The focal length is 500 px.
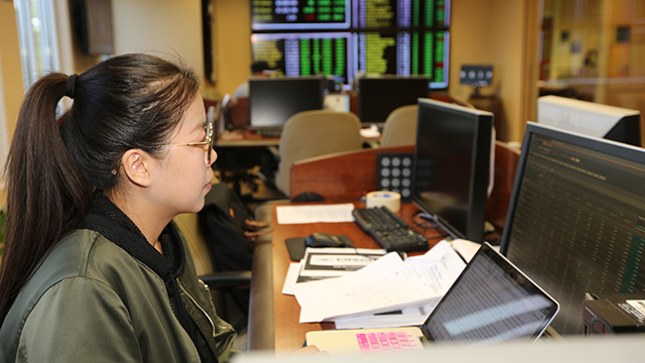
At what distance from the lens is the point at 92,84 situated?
87 centimetres

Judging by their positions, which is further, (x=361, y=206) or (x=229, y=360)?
(x=361, y=206)

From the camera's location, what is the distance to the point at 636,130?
1.11 m

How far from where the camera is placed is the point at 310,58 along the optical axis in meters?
6.97

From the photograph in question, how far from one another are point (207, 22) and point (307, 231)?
502 centimetres

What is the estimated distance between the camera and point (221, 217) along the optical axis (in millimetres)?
1737

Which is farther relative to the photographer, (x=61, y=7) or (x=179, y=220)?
(x=61, y=7)

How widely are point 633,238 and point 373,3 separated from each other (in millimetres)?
6606

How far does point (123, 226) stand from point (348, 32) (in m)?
6.46

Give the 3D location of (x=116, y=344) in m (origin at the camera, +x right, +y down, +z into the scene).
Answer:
(-0.29, 0.23, 0.71)

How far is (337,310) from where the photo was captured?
1.08 m

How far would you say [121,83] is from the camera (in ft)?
2.82

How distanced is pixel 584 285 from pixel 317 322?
52cm

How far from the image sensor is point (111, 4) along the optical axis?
13.9ft

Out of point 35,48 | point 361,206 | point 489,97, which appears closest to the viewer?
point 361,206

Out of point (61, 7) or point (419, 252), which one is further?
point (61, 7)

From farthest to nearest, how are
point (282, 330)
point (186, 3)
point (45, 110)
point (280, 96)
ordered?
point (186, 3) → point (280, 96) → point (282, 330) → point (45, 110)

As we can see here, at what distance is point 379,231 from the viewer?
1618 millimetres

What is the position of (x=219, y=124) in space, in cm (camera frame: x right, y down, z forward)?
(-87, -48, 422)

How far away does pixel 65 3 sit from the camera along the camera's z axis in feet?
10.3

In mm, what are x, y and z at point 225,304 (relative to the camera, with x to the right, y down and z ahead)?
(-348, 438, 1801)

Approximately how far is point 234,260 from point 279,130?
2652mm

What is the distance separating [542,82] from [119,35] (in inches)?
184
